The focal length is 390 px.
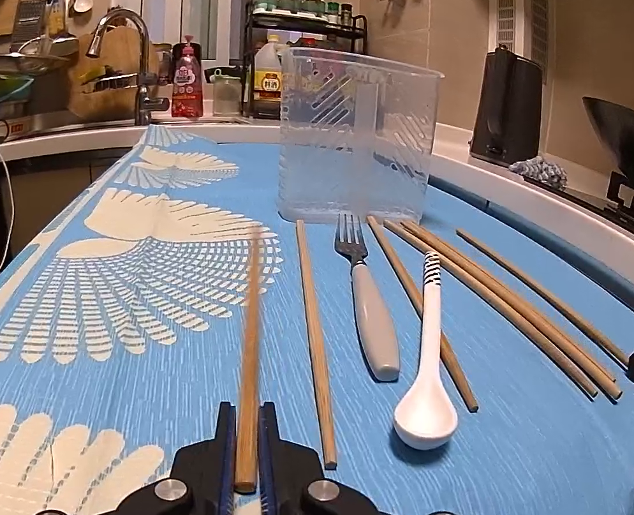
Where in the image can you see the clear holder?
[356, 135]

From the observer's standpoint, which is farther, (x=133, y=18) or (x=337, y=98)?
(x=133, y=18)

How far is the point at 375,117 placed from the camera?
337mm

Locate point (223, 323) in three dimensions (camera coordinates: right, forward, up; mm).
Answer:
(-45, 182, -31)

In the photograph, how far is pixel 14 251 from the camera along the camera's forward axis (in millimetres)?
688

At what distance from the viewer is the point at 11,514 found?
2.55 inches

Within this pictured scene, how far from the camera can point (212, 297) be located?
203 mm

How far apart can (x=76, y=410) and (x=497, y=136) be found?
0.806 m

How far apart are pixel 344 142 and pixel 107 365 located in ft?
0.893

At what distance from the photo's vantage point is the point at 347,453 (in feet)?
0.384

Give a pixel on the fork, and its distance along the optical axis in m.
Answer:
(366, 295), 0.210 m

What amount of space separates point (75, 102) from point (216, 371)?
1264mm

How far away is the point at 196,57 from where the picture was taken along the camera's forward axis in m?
1.126

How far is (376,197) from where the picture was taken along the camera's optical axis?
365 mm

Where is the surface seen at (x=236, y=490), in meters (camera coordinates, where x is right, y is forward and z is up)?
(-0.020, 0.092, -0.063)

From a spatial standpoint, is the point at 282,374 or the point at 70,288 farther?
the point at 70,288

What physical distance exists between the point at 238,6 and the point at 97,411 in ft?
4.928

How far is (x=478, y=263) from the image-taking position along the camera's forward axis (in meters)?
0.308

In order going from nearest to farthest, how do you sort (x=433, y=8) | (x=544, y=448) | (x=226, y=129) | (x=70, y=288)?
1. (x=544, y=448)
2. (x=70, y=288)
3. (x=226, y=129)
4. (x=433, y=8)
